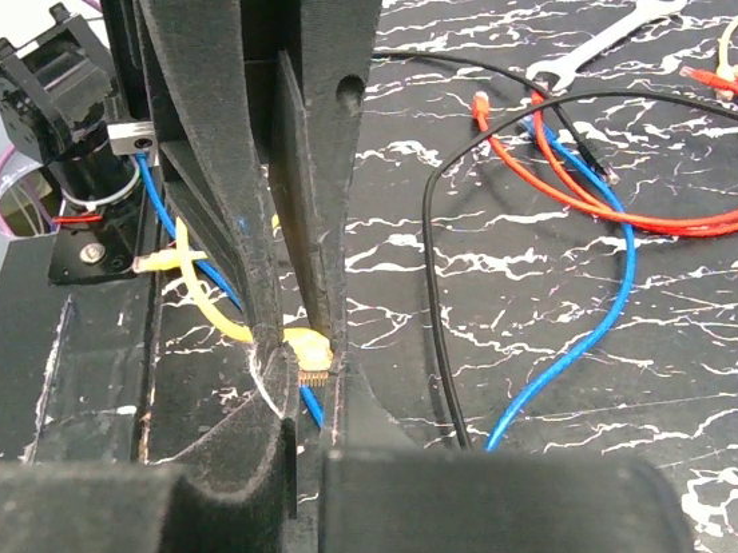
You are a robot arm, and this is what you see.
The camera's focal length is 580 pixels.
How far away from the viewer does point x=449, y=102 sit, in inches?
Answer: 22 in.
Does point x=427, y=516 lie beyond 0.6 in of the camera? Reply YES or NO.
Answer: YES.
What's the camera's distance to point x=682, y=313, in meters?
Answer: 0.40 m.
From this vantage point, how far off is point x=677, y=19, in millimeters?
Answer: 604 mm.
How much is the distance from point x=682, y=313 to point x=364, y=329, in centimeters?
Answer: 22 cm.
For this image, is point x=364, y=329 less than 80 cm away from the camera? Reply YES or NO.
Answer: YES.
